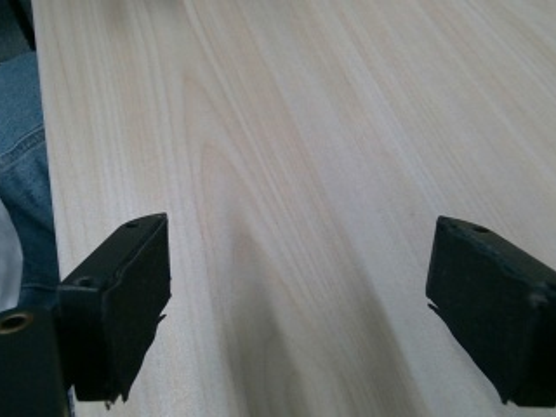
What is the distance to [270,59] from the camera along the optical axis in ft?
0.585

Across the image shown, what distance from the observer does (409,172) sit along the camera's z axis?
150 millimetres

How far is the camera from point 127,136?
0.546ft

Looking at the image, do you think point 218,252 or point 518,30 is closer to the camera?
point 218,252

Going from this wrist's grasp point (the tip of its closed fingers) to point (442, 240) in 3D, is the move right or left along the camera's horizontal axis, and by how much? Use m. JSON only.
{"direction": "right", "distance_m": 0.034}

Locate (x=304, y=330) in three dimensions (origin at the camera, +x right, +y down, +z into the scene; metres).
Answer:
(0.009, 0.042, 0.128)

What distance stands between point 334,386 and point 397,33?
15.5 centimetres

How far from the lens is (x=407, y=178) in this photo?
149 millimetres

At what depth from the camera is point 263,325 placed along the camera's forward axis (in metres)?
0.130

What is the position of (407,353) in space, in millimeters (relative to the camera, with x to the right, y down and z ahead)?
(42, 47, 124)

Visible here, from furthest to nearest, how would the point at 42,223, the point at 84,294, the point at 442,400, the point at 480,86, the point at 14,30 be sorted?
the point at 14,30 > the point at 42,223 > the point at 480,86 > the point at 442,400 > the point at 84,294

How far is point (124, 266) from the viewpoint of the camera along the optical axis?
69mm

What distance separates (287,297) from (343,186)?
1.90 inches

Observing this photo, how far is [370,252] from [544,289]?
74mm

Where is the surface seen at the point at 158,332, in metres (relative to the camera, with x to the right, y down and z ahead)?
(-0.042, 0.044, 0.131)

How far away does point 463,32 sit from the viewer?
177mm

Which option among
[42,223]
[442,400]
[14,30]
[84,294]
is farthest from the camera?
[14,30]

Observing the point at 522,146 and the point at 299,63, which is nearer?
the point at 522,146

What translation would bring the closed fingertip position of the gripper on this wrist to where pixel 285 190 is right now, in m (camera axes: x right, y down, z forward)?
(-0.001, -0.014, 0.038)

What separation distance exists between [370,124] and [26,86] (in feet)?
0.931

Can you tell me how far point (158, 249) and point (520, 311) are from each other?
73 mm

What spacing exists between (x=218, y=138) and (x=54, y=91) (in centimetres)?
9.0

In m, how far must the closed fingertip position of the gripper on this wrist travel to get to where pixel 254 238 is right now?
0.033

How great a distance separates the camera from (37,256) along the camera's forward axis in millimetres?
261

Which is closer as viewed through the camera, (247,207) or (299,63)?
(247,207)

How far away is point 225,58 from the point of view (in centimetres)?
18.1

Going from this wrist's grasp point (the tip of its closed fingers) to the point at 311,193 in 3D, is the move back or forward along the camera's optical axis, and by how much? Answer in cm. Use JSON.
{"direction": "forward", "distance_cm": 3.6}
